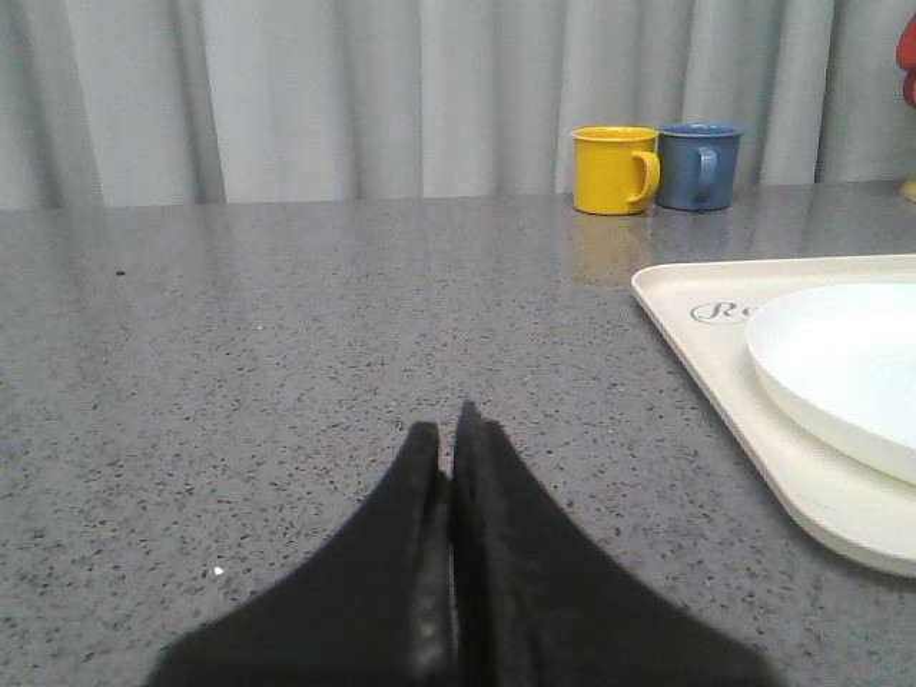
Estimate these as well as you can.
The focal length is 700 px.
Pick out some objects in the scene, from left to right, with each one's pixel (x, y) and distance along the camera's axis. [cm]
1. yellow mug: [617, 168]; 60.5 cm
2. blue mug: [697, 161]; 60.7 cm
3. white plate: [839, 361]; 33.8 cm
4. beige tray: [866, 515]; 23.8 cm

